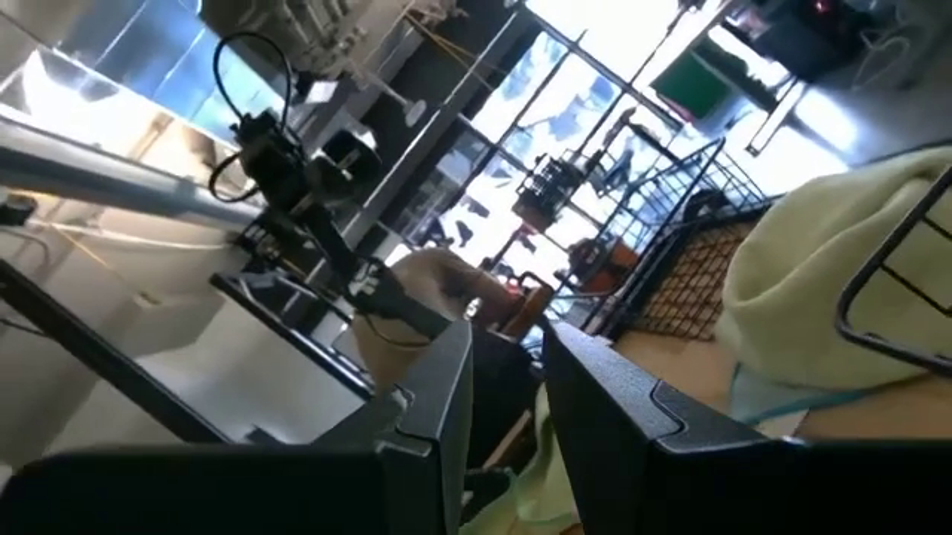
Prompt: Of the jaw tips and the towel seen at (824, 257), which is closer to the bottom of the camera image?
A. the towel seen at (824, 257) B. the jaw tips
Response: B

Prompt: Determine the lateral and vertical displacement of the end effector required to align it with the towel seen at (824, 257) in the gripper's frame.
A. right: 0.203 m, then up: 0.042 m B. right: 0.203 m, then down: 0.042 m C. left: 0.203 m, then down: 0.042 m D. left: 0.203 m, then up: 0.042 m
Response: B

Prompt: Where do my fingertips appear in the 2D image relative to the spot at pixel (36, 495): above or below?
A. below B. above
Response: B

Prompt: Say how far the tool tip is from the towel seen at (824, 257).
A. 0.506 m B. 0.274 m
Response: B

